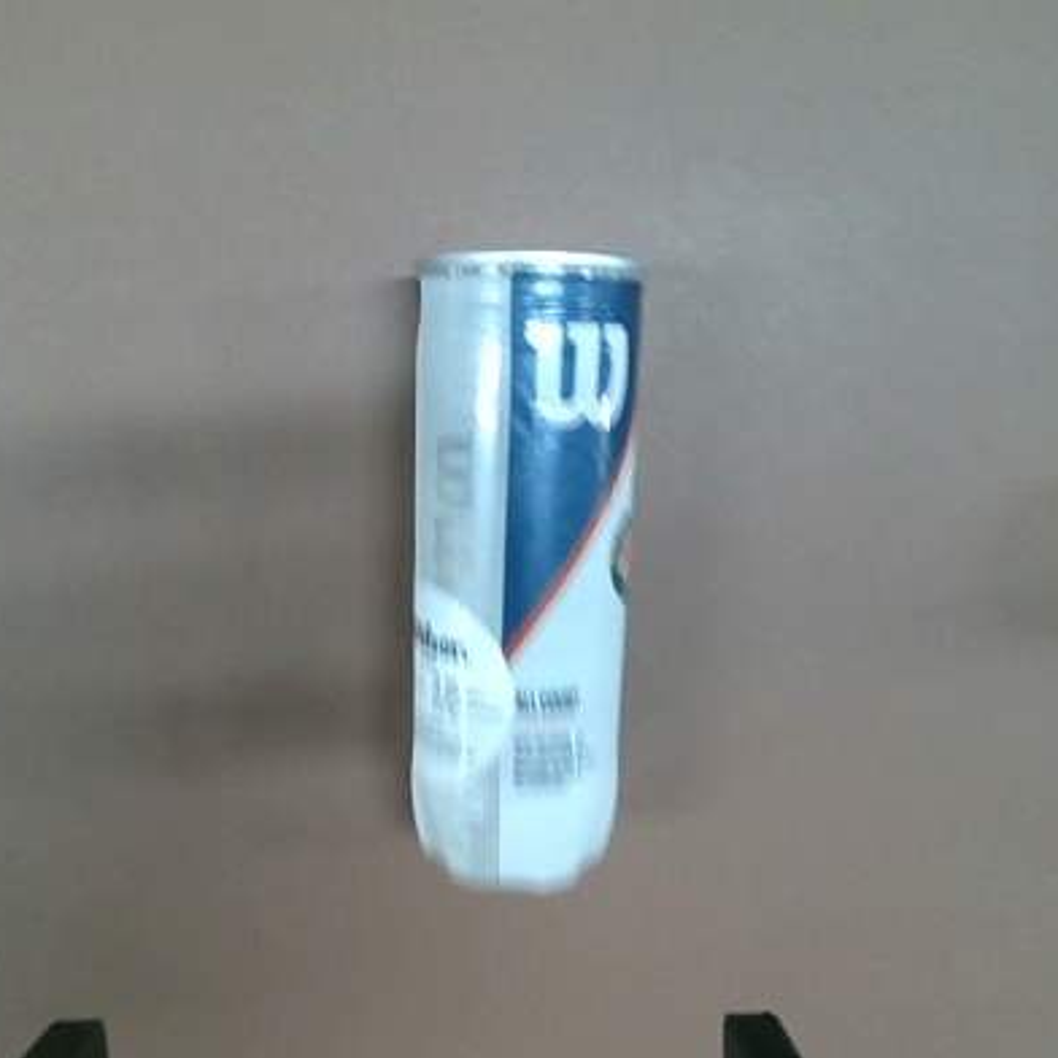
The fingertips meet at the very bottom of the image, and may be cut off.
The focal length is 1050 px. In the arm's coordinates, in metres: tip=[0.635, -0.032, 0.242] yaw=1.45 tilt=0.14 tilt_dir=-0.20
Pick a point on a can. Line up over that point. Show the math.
Can: at (524, 357)
Going straight down, the gripper lands at: (454, 688)
Gap right in the picture ≈ 0.023 m
Gap up in the picture ≈ 0.107 m
Picture right, in the arm's axes = (cos(yaw), sin(yaw)) = (cos(1.45), sin(1.45)) = (0.121, 0.993)
Picture up, in the arm's axes = (-sin(yaw), cos(yaw)) = (-0.993, 0.121)
Move = gap right × picture right + gap up × picture up = 0.023 × (0.121, 0.993) + 0.107 × (-0.993, 0.121) = (-0.103, 0.036) m
Target = tip + move = (0.635, -0.032) + (-0.103, 0.036) = (0.532, 0.004) m
Distance to move = √((-0.103)² + 0.036²) = 0.109 m
Lined up before the move (within 0.02 m)? 0.109 ≥ 0.02, so no
